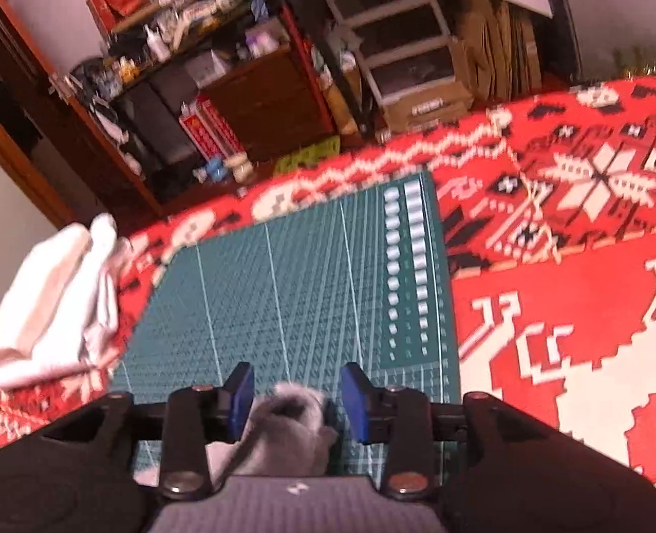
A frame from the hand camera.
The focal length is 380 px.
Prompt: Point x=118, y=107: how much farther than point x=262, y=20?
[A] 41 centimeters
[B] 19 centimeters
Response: A

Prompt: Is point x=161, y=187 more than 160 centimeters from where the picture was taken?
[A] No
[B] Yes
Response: B

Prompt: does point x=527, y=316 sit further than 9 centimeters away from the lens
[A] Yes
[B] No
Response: A

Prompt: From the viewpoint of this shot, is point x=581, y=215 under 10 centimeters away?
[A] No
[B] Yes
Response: A

